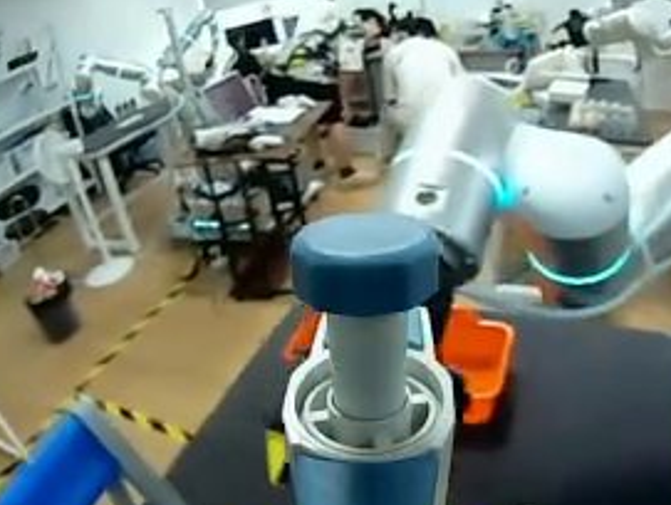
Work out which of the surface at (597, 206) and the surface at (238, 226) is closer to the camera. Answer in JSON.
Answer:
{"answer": "surface at (597, 206)"}
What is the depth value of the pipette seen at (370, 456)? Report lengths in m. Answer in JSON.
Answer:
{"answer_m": 0.08}
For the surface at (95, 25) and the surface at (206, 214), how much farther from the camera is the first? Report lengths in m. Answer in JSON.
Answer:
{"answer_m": 1.63}
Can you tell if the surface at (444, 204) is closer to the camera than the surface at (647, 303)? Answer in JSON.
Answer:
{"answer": true}
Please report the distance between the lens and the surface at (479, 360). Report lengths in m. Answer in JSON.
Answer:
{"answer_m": 0.74}
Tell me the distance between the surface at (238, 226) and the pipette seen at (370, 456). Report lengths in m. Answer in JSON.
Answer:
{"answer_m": 2.77}
